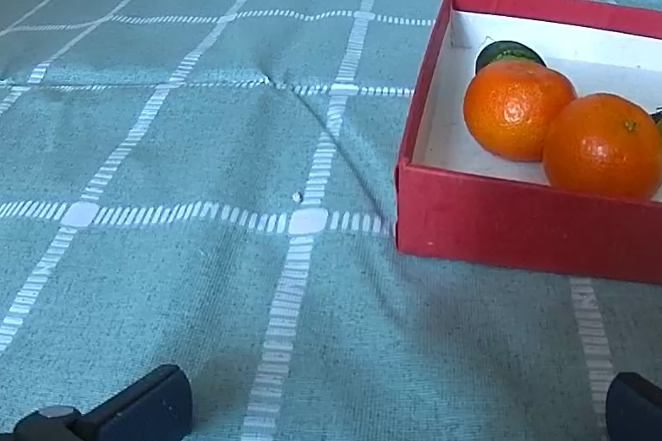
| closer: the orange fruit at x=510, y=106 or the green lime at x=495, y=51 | The orange fruit. |
